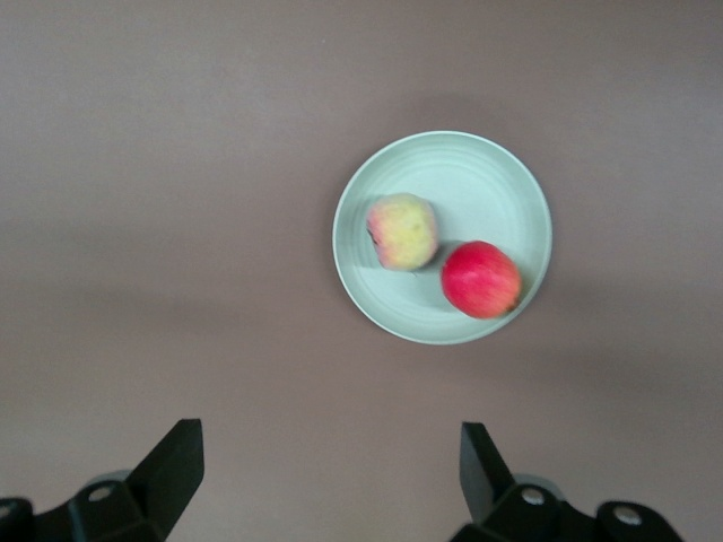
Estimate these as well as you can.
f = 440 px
Where does the peach seen at 403,229 sit relative to the end effector, in its frame, along all three axes in m? Roughly is fine. Count left and up and forward as positive. -0.05, 0.07, 0.24
How much farther forward along the gripper's axis is the plate seen at 486,169 than the fingertips in m? Roughly is fine. 0.31
Hey, is the hand aimed at the fruit seen at 481,280 to within about 0.05 m? no
how far up or down should you move the gripper, in its own frame, to line up on the plate seen at 486,169 in m? Roughly is fine. Count up as positive. 0.13
Can you see if the plate seen at 486,169 is left of the fingertips? no
